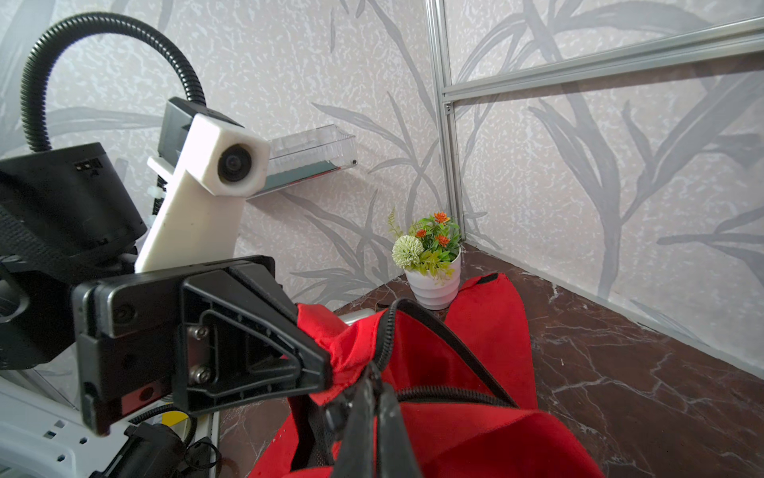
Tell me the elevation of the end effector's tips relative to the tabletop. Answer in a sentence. The tool tip's height over the tabletop is 33.5 centimeters.
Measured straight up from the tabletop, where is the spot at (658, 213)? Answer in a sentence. Measured up from the tabletop, the spot at (658, 213) is at 16.8 centimeters.
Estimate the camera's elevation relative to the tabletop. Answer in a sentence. The camera is 41.9 centimeters above the tabletop.
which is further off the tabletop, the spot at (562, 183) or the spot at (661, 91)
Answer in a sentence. Of the spot at (562, 183) and the spot at (661, 91), the spot at (661, 91) is higher.
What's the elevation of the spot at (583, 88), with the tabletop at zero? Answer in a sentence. Measured up from the tabletop, the spot at (583, 88) is at 35.1 centimeters.
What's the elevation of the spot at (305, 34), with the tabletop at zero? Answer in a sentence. Measured up from the tabletop, the spot at (305, 34) is at 55.9 centimeters.
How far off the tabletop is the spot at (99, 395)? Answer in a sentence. Measured up from the tabletop, the spot at (99, 395) is at 34.5 centimeters.
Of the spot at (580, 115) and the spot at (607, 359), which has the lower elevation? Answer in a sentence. Of the spot at (580, 115) and the spot at (607, 359), the spot at (607, 359) is lower.
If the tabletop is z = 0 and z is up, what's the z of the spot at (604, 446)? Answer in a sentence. Measured up from the tabletop, the spot at (604, 446) is at 0.0 centimeters.
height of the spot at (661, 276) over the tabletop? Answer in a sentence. Relative to the tabletop, the height of the spot at (661, 276) is 6.8 centimeters.
